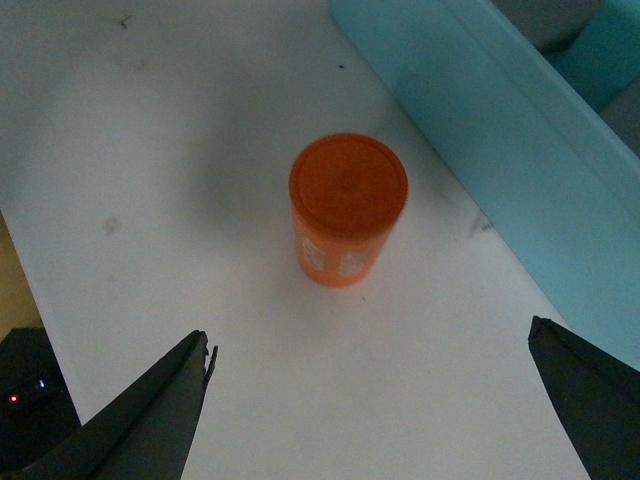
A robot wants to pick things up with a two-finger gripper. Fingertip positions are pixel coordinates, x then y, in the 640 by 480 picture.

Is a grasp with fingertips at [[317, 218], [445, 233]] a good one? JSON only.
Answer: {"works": false, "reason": "finger_hits_object"}

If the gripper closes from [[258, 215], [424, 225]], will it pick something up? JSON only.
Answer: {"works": true}

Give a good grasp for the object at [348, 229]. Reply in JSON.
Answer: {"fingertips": [[267, 197], [415, 233]]}

